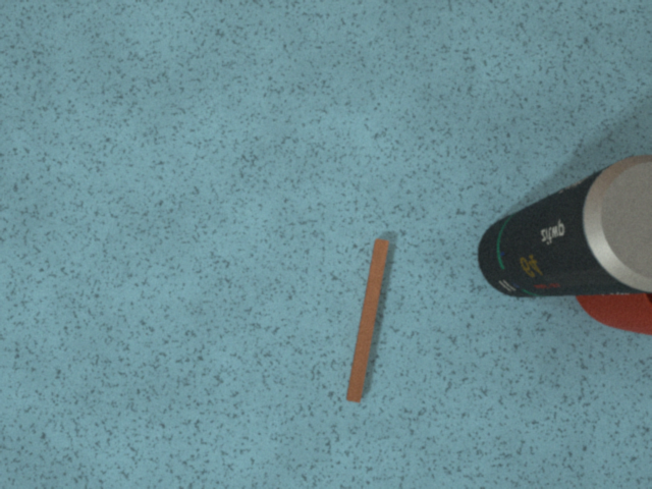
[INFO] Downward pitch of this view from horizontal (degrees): 83°
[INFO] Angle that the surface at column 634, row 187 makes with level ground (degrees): 0°
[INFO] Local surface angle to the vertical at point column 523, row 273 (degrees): 0°
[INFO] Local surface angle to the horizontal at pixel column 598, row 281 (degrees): 90°
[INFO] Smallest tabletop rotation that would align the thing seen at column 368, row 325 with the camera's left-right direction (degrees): 79°
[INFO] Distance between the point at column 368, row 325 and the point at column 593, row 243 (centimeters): 14.7 centimetres
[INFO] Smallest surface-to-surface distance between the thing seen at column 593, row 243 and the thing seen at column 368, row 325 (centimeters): 5.8 centimetres
